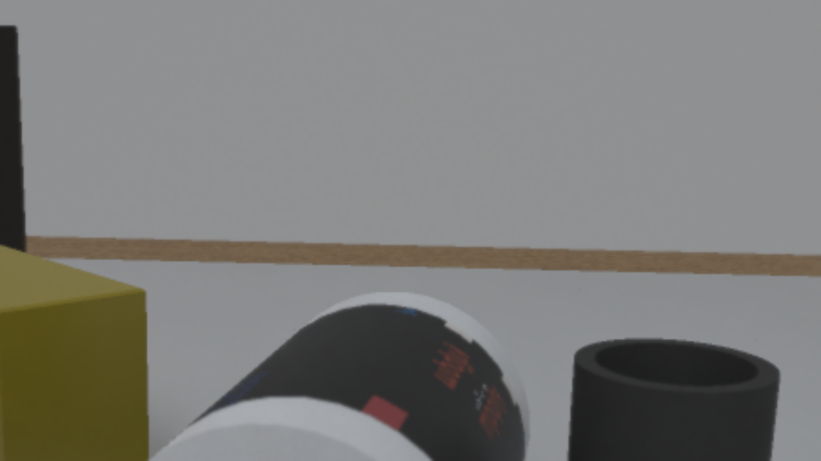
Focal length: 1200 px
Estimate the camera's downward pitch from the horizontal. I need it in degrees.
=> 9
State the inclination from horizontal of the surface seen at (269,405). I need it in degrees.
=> 7
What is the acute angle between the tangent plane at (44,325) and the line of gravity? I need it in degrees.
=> 0
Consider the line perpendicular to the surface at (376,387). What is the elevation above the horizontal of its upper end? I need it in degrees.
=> 74
